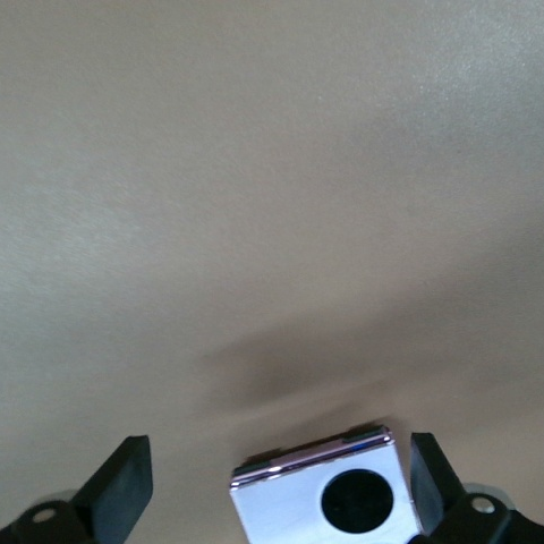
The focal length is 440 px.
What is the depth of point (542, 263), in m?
0.186
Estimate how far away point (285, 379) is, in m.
0.193
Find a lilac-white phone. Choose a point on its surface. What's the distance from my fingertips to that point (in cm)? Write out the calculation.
Where the fingertips would meet: pixel (283, 443), depth ≈ 16.4 cm
Lilac-white phone: pixel (324, 499), depth ≈ 19.0 cm
Forward = object depth - fingertip depth = 19.0 - 16.4 = 2.6 cm
Right of the fingertips ≈ 1.6 cm
Down from the fingertips ≈ 3.5 cm
Distance = sqrt(forward^2 + right^2 + down^2) = sqrt(2.6^2 + 1.6^2 + 3.5^2) = 4.6 cm
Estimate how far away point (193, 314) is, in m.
0.185
